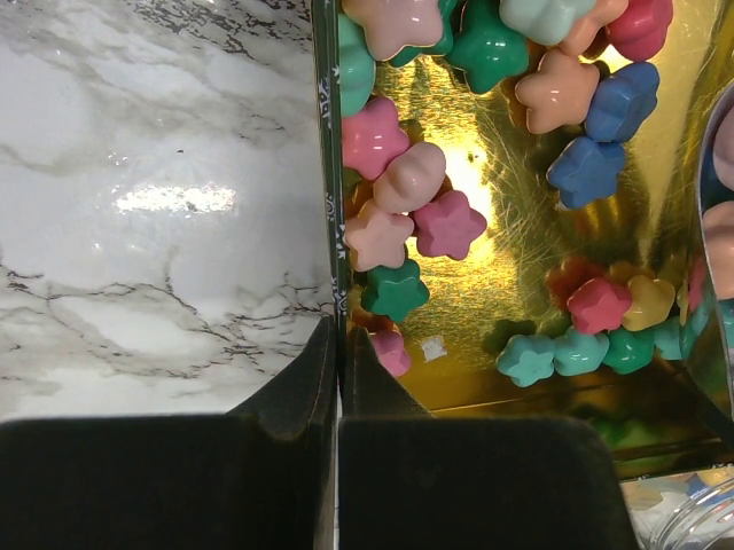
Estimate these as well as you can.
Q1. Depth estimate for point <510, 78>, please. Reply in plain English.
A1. Point <510, 78> lies at roughly 12.8 centimeters from the camera.

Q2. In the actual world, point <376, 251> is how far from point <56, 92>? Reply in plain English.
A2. distance from point <376, 251> to point <56, 92> is roughly 10.1 centimeters

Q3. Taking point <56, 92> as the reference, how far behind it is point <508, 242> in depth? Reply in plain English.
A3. Seen from the camera, point <508, 242> lies further off than point <56, 92> by about 3.3 centimeters.

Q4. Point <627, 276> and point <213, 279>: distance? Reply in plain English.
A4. The distance from point <627, 276> to point <213, 279> is 15.4 centimeters.

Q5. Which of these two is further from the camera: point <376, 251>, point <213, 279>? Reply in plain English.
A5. Depth comparison of point <376, 251> and point <213, 279>: the farther is point <213, 279>.

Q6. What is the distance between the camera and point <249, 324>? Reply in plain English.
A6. Point <249, 324> sits 17.1 centimeters from the camera.

